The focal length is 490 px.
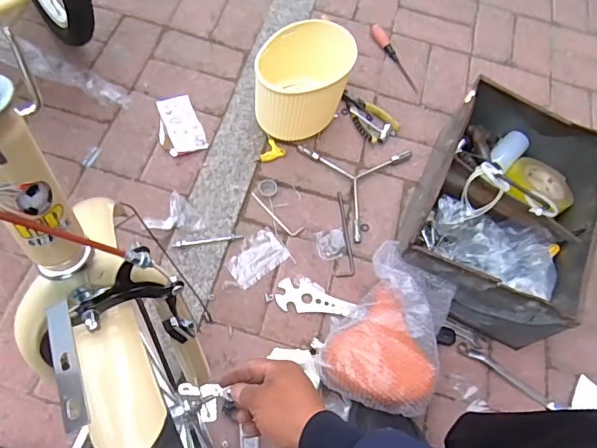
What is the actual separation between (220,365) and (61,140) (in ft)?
1.677

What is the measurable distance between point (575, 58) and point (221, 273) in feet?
3.307

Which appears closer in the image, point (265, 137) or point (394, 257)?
point (394, 257)

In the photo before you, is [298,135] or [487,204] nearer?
[487,204]

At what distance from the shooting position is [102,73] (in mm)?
967

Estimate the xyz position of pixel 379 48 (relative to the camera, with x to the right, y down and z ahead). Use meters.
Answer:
(0.185, -0.402, 1.132)

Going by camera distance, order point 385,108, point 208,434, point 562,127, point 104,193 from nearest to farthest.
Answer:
1. point 208,434
2. point 104,193
3. point 562,127
4. point 385,108

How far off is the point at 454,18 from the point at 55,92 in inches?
36.73

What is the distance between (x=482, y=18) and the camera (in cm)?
123.2

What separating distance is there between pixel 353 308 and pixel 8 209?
659 mm

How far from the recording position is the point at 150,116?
3.140ft

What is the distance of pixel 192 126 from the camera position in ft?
3.158

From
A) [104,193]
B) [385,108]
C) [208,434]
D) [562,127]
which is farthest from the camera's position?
[385,108]

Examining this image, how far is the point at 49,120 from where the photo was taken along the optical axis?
91.8 cm

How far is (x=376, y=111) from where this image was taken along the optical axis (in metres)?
1.047

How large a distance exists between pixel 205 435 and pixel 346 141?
616mm

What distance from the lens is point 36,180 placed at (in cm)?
26.8

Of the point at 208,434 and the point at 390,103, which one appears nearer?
the point at 208,434

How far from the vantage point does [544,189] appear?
98.8 cm

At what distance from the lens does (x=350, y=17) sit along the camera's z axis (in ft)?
3.827

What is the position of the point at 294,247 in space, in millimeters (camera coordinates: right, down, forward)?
(-8, 44, 909)

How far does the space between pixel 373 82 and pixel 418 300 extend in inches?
21.30

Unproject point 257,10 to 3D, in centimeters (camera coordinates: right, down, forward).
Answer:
(-9.5, -49.0, 112.1)
